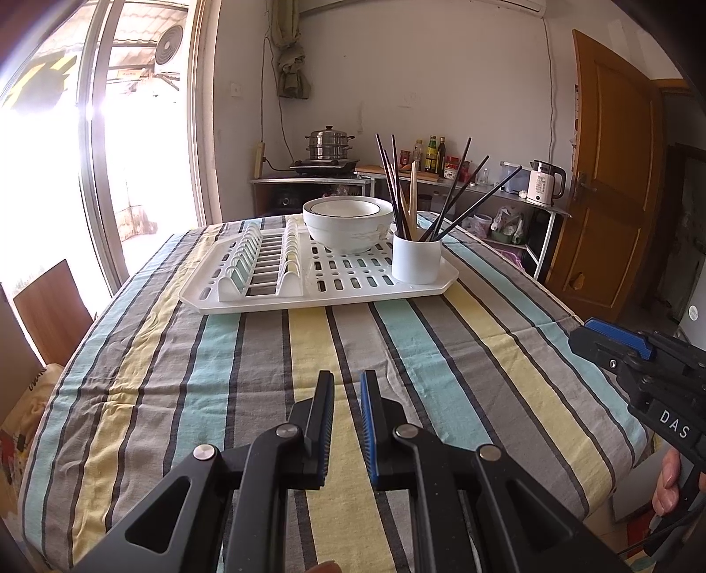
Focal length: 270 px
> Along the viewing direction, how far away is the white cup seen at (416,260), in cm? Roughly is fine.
34 cm.
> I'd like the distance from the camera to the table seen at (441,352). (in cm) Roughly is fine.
27 cm.
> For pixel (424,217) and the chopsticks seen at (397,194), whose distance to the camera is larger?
Pixel (424,217).
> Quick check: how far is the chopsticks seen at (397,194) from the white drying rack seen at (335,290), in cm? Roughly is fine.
17 cm.
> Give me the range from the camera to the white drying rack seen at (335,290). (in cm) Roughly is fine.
35 cm.
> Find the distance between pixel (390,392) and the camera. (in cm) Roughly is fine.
23 cm.
